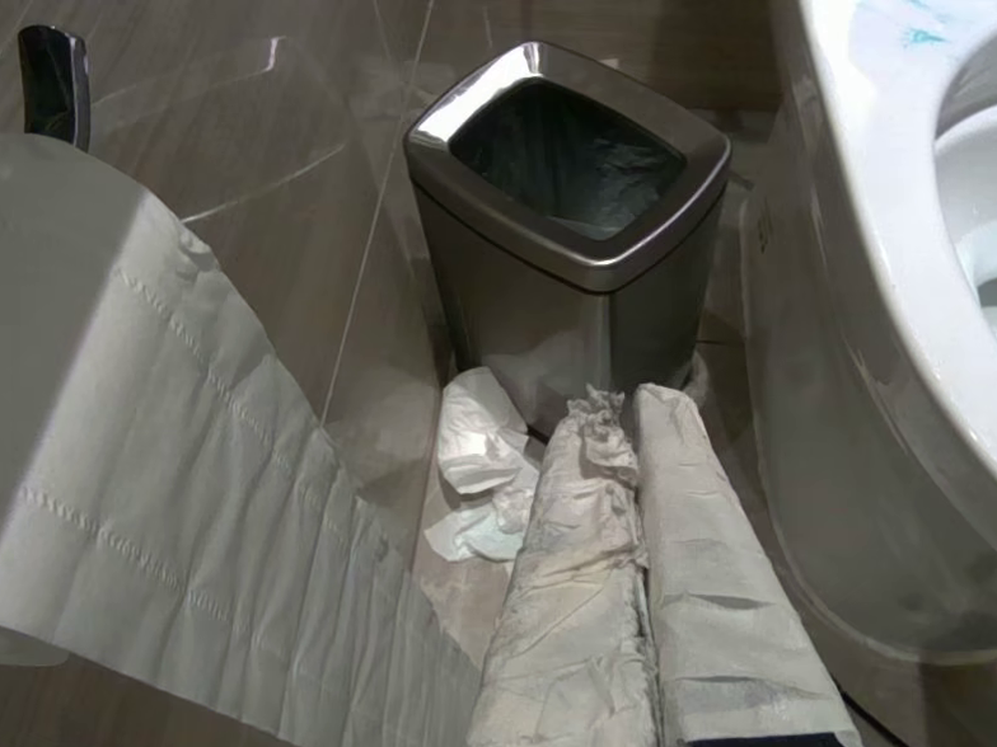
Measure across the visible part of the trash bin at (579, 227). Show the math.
Physical size ≈ 24.2 cm
Edge pixels: (433, 264), (721, 192)
Size in the image = sqrt((721 - 433)^2 + (264 - 192)^2) = 297 px
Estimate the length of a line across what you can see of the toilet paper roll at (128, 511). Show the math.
Physical size ≈ 10.0 cm
Edge pixels: (87, 657), (205, 246)
Size in the image = sqrt((205 - 87)^2 + (657 - 246)^2) = 428 px
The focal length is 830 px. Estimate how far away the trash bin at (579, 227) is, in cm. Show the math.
Distance = focal length * physical size / size in the image = 830 * 24.2 / 297 = 67.6 cm
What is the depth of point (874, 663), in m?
0.73
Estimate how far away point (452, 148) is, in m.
0.64
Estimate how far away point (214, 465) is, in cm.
21.5
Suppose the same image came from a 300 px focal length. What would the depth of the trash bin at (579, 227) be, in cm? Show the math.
Distance = focal length * physical size / size in the image = 300 * 24.2 / 297 = 24.4 cm
